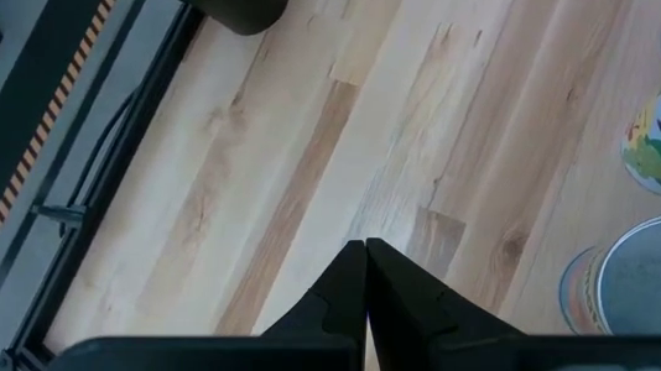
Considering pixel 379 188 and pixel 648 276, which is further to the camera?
pixel 379 188

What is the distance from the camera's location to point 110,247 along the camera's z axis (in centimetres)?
43.4

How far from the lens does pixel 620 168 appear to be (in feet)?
0.826

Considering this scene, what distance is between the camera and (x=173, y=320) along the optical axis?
0.385 metres

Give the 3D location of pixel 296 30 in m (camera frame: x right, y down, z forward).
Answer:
(-0.036, -0.163, 0.420)

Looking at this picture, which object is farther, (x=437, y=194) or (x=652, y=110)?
(x=437, y=194)

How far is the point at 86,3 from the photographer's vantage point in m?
2.077

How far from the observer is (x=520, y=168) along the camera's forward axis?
1.026 ft

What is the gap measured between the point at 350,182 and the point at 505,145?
13.1cm

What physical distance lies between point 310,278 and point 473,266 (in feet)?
0.444

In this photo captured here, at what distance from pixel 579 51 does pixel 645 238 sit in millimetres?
219

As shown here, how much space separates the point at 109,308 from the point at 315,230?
9.56 inches

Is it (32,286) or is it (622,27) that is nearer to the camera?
(622,27)

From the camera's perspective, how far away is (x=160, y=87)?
0.460 m

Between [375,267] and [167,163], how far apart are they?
1.304 feet

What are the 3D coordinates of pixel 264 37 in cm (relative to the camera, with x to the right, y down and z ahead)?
(-7.2, -16.0, 43.2)

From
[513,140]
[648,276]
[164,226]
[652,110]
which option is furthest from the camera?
[164,226]

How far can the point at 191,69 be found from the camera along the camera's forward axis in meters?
0.456

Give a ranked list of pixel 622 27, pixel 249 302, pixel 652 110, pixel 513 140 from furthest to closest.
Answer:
pixel 249 302
pixel 513 140
pixel 622 27
pixel 652 110

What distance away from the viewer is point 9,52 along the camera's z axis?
2.224m

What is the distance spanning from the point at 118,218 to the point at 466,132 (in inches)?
14.68

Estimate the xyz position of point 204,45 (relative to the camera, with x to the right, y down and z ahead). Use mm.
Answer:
(-145, -162, 459)

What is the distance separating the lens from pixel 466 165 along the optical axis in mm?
328
